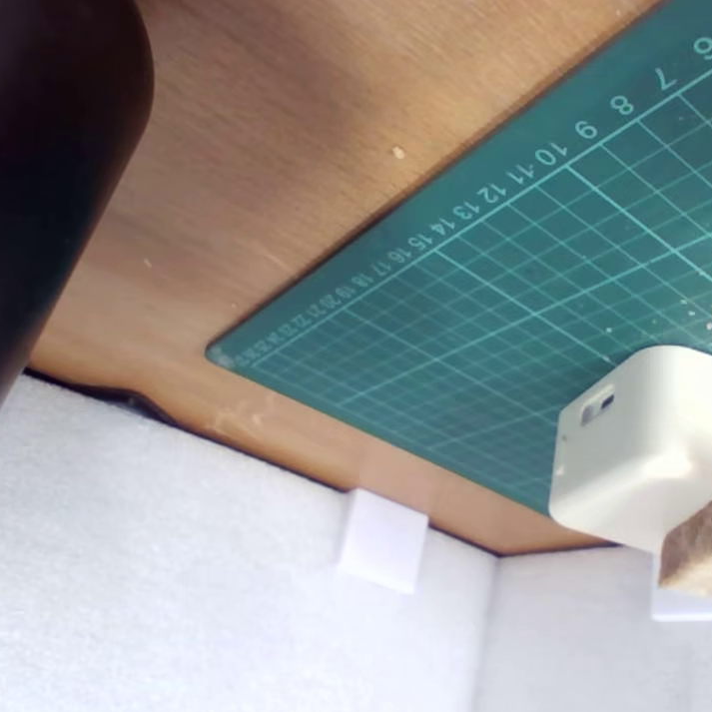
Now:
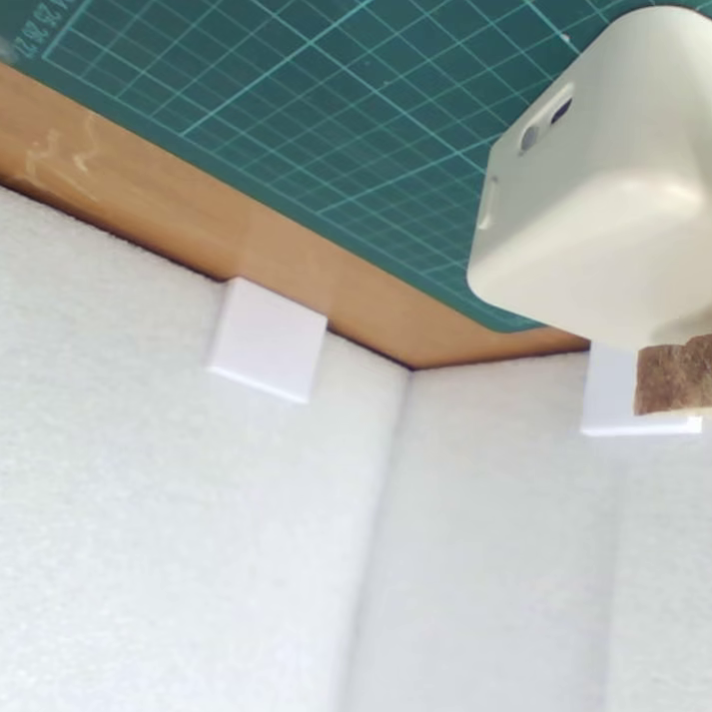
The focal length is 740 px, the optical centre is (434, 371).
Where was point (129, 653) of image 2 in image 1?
out of view
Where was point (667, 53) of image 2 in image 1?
[672, 379]
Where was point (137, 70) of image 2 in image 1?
[316, 372]
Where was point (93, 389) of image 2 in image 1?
[252, 590]
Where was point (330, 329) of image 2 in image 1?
[430, 525]
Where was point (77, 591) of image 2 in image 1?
out of view
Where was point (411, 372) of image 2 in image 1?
[499, 559]
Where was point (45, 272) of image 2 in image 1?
[221, 497]
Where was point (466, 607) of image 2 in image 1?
out of view
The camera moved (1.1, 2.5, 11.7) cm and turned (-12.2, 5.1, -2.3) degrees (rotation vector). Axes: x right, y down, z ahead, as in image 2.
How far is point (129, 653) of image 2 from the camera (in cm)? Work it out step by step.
In image 1: out of view, so can't triangulate
Depth by eye ≈ 44.1 cm
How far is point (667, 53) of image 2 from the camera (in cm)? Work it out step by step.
In image 1: (672, 379)
Lens distortion: small
With the camera's turn undone = (672, 379) rotated by (12.2, -5.1, 2.3) degrees = (607, 229)
Shift in y = 229 − 53 = 176 px
Pixels from centre = 229 − 371 = -142 px
Depth = (focal length × move down − pixels from centre × move ahead) / shift = (740 × 2.5 − (-142) × 11.7) / 176 = (1850 − (-1661.4)) / 176 = 3511.4 / 176 = 20.0 cm
